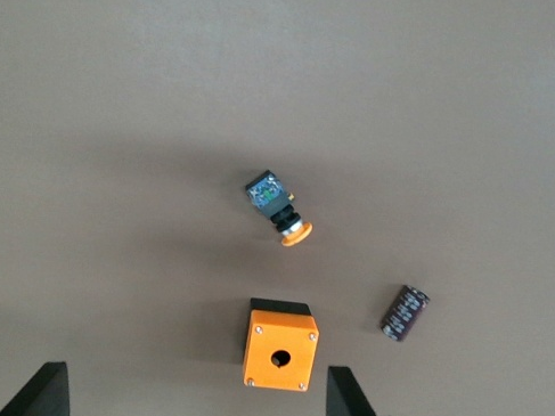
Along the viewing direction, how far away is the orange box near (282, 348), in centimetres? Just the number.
47.8
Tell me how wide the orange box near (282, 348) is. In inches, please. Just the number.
3.0
